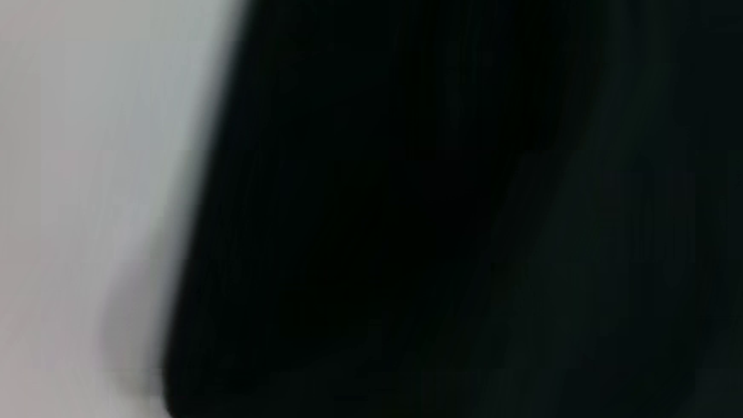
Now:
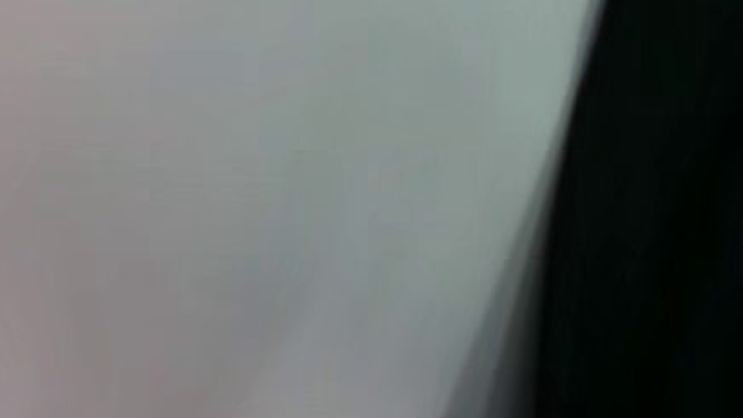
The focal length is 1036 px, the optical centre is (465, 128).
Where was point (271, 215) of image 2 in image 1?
out of view
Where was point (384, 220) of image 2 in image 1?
out of view
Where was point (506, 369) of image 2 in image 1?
[254, 20]
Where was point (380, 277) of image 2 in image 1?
out of view
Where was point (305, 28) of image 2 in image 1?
out of view
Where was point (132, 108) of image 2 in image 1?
out of view
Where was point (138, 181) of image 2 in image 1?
out of view
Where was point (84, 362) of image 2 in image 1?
out of view
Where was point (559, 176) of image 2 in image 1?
out of view
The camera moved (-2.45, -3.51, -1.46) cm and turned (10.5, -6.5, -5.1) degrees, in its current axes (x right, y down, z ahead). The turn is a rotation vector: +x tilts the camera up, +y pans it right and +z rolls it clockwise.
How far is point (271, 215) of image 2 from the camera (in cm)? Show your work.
In image 1: out of view, so can't triangulate
Depth by eye: about 16.5 cm
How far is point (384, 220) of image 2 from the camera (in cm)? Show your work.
In image 1: out of view, so can't triangulate
Depth by eye: about 18.4 cm
